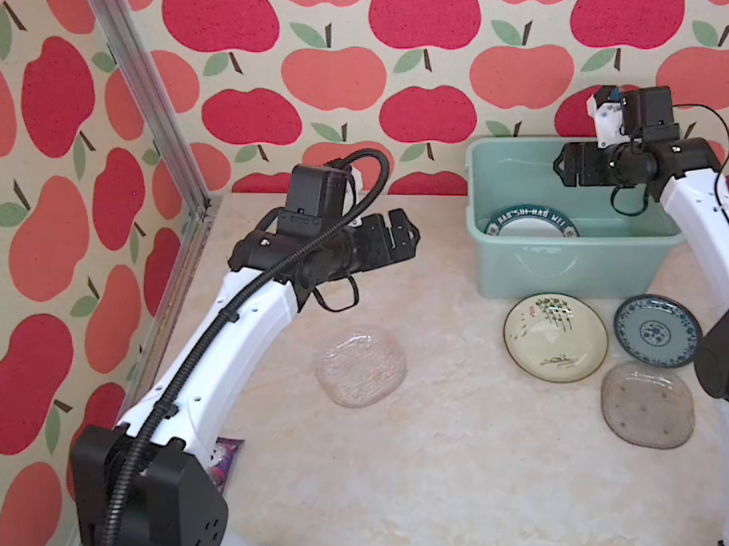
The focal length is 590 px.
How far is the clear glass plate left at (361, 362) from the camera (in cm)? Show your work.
True size ≈ 14.9 cm
Edges: (329, 394), (393, 330)
Apparent size = √((393 - 329)² + (394 - 330)²) = 91 px
Depth = focal length · true size / apparent size = 590 · 14.9 / 91 = 96.6 cm
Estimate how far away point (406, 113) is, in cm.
112.1
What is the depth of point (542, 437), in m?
0.910
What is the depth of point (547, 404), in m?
0.948
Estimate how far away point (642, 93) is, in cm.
74.9
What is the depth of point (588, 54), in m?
1.036
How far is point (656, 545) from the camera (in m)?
0.811
